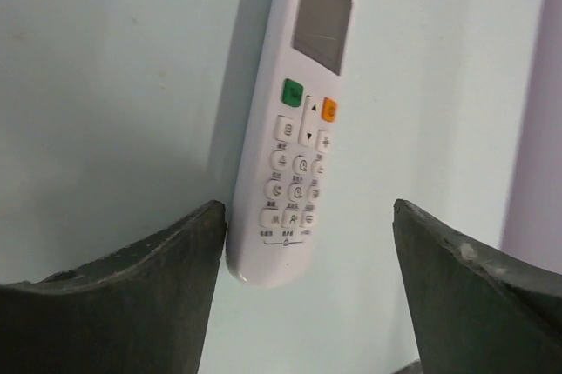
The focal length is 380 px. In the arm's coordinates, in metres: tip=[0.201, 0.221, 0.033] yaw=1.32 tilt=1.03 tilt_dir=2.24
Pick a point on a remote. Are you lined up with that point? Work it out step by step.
Remote: pixel (288, 135)
Where the gripper would land if it went straight down: (287, 204)
Offset right in the picture: about 0.000 m
Offset up in the picture: about 0.029 m
Picture right, in the arm's axes = (cos(yaw), sin(yaw)) = (cos(1.32), sin(1.32)) = (0.248, 0.969)
Picture up, in the arm's axes = (-sin(yaw), cos(yaw)) = (-0.969, 0.248)
Move = offset right * picture right + offset up * picture up = 0.000 * (0.248, 0.969) + 0.029 * (-0.969, 0.248) = (-0.028, 0.007) m
Target = tip + move = (0.201, 0.221) + (-0.028, 0.007) = (0.173, 0.228) m
Length of the move = sqrt((-0.028)^2 + 0.007^2) = 0.029 m
Lined up (within 0.02 m)? 0.029 >= 0.02, so no
